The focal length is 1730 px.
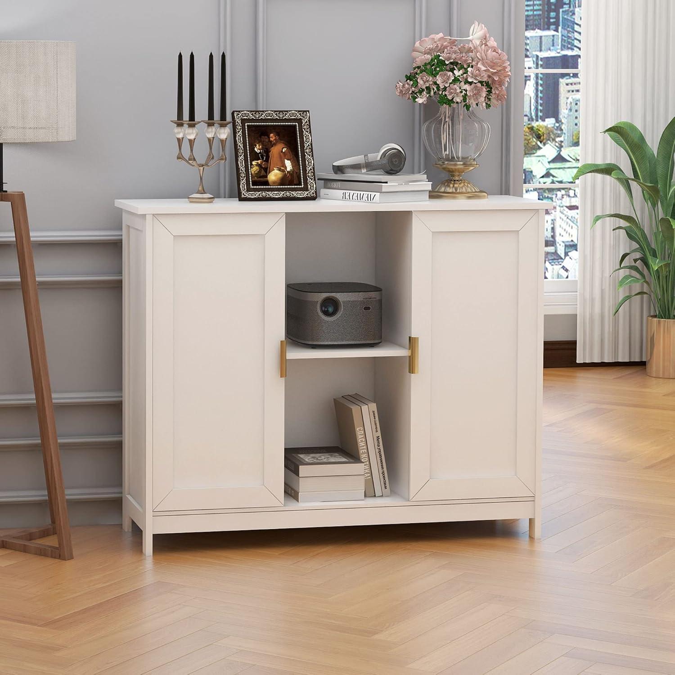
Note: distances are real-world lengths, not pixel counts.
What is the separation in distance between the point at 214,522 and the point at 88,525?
0.75m

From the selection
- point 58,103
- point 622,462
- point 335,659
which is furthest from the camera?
point 622,462

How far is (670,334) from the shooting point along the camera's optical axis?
33.9 ft

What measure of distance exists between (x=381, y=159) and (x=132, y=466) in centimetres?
126

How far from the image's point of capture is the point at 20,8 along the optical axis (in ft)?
18.1

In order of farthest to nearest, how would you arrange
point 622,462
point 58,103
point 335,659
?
point 622,462, point 58,103, point 335,659

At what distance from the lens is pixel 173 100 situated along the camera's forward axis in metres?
5.69

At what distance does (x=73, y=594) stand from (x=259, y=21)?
80.1 inches

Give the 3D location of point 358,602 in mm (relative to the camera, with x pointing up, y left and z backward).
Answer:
(-708, -56, -4633)

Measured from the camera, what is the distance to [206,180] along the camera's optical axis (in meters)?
5.78

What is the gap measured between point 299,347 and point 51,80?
45.0 inches

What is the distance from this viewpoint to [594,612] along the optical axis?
179 inches

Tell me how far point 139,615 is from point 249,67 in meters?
2.07

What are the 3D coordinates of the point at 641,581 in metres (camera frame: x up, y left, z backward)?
(-0.69, -0.86, -4.91)

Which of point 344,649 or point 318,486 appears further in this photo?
point 318,486

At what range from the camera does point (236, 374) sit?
17.0 feet

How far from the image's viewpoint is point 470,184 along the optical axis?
570 cm

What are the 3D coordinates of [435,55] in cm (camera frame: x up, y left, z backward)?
(90, -31, -556)

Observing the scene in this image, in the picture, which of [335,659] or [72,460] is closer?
[335,659]

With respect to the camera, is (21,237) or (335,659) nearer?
(335,659)

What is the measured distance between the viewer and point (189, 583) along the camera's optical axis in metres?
4.88

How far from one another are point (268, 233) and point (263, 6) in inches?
37.6

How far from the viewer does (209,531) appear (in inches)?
207
